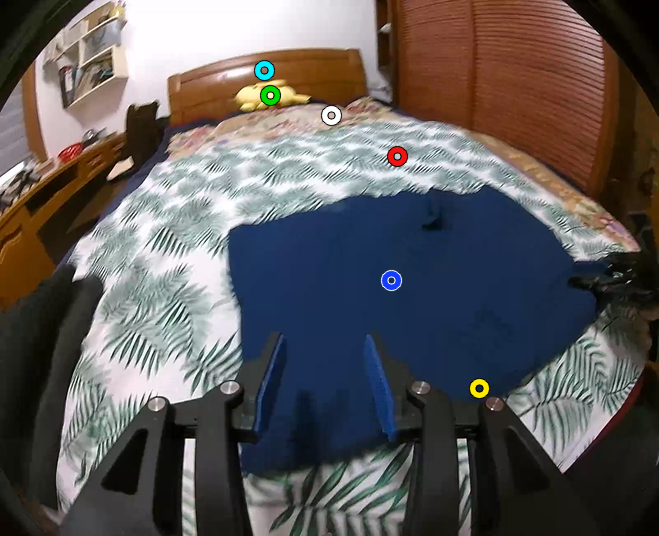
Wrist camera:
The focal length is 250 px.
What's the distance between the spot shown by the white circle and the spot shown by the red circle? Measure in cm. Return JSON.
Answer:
{"result_cm": 86.8}
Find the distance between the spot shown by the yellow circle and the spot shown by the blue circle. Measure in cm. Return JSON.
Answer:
{"result_cm": 14.4}
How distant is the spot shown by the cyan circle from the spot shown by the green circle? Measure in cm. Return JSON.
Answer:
{"result_cm": 30.5}
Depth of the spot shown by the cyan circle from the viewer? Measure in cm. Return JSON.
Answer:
{"result_cm": 130.6}
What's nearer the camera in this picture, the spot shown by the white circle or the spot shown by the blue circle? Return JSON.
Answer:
{"result": "spot shown by the blue circle"}
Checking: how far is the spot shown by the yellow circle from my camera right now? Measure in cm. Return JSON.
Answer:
{"result_cm": 15.8}
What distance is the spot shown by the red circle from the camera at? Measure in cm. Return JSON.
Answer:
{"result_cm": 62.3}
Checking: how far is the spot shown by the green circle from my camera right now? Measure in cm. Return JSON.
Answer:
{"result_cm": 128.3}
